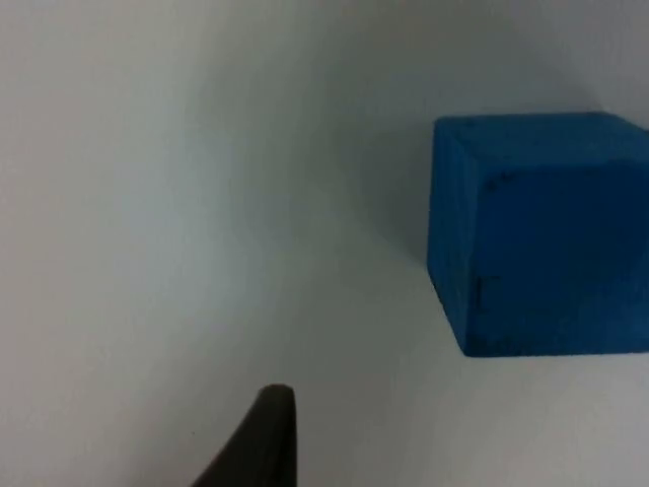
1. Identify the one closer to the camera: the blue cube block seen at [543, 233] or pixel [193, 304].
The blue cube block seen at [543, 233]
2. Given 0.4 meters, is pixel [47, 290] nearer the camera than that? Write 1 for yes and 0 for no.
1
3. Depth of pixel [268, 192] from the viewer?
17.9 centimeters
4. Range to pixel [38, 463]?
22.0 centimeters
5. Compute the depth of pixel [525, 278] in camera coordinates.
13.6 centimeters
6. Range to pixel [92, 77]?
16.5 centimeters
